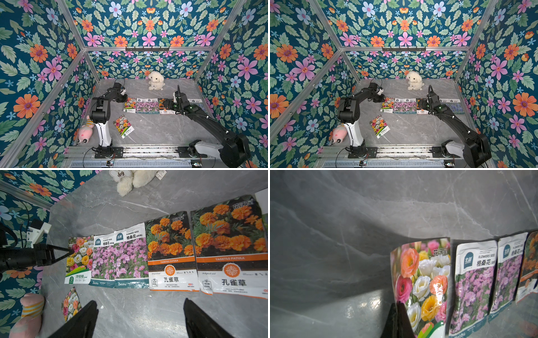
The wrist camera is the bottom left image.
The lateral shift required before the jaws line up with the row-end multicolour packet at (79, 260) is 248 mm to the left.
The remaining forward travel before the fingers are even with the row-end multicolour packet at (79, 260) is 273 mm.
